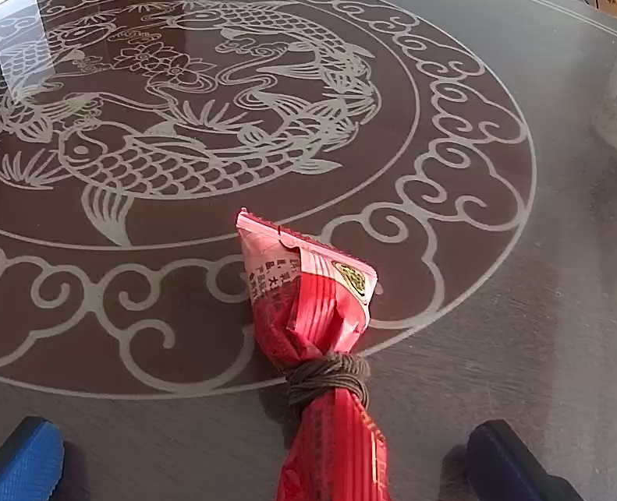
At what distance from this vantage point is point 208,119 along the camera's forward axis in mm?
187

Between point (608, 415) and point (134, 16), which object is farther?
point (134, 16)

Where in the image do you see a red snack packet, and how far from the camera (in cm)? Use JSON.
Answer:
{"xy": [331, 467], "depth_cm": 7.9}

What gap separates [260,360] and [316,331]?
0.085 feet

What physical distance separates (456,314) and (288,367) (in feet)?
0.19

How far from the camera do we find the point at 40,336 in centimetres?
11.8

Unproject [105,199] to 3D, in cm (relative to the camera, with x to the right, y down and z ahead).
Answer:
(-6.9, -1.8, 15.4)

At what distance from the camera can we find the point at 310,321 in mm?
101

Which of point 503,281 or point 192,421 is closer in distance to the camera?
point 192,421

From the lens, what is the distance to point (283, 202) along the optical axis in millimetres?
159

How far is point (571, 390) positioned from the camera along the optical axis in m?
0.12

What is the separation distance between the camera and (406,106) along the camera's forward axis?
204 mm

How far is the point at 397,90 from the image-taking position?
212mm

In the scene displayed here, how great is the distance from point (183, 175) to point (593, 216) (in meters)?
0.16

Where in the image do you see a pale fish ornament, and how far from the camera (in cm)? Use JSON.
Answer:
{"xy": [190, 125], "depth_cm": 18.4}

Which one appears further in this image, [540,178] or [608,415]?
[540,178]

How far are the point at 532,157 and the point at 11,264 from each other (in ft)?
0.68

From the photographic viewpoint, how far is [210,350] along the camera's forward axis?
0.12 m

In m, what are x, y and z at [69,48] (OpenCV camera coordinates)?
(-0.132, -0.118, 0.230)
